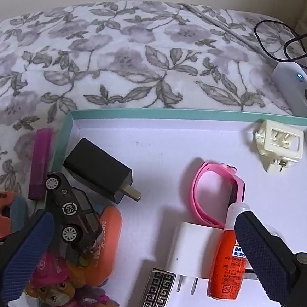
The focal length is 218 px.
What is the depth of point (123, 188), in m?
0.17
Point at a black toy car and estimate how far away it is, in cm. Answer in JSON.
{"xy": [71, 213], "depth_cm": 14.0}
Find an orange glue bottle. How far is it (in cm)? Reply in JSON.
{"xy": [227, 262], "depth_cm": 12.7}
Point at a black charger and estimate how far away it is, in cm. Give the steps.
Position in the image: (100, 170)
Edges: (70, 152), (140, 198)
Span in the image = √((140 − 70)² + (198 − 152)²) = 84 px
True span ≈ 6.9 cm
Distance from the camera = focal length × true span / span in the image = 218 × 6.9 / 84 = 17.9 cm
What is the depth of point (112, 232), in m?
0.16
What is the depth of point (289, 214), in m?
0.18
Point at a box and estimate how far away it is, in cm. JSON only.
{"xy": [68, 139], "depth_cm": 21.0}
